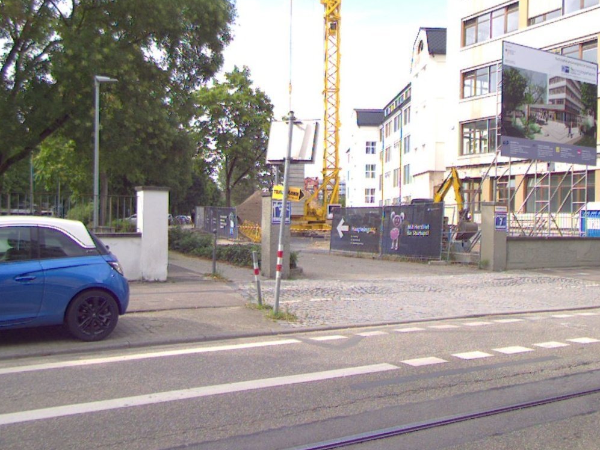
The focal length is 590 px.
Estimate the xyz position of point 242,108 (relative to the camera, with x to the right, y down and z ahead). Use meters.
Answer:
(-4.04, -7.89, 41.61)

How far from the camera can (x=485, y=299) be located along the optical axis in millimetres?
11994

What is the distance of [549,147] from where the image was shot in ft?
66.2

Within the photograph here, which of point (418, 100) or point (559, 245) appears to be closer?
point (559, 245)

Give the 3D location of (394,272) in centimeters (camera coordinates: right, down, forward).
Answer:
(245, 118, 1556)

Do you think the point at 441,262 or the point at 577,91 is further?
the point at 577,91

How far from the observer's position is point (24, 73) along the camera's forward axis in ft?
56.2

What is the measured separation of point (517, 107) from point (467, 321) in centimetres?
1209

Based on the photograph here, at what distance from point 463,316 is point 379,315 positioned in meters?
1.37

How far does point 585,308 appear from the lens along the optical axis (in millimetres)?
10792

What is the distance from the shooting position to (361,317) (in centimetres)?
927

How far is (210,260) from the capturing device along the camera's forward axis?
53.4 feet

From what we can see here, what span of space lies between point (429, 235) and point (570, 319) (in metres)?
10.7

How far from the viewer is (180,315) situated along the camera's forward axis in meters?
8.63

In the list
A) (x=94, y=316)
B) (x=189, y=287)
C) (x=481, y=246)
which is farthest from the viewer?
(x=481, y=246)

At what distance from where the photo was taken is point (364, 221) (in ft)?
77.2

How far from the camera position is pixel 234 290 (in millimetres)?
11245

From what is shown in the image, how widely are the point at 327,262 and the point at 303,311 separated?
8.07 metres

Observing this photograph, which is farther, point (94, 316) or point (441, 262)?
point (441, 262)

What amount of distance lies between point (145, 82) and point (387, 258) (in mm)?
9804

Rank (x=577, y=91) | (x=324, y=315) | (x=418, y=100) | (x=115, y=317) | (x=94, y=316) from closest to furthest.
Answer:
(x=94, y=316) < (x=115, y=317) < (x=324, y=315) < (x=577, y=91) < (x=418, y=100)

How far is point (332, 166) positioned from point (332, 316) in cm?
3362

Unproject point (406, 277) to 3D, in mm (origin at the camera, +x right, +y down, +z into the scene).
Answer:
(2565, 1222, 14466)
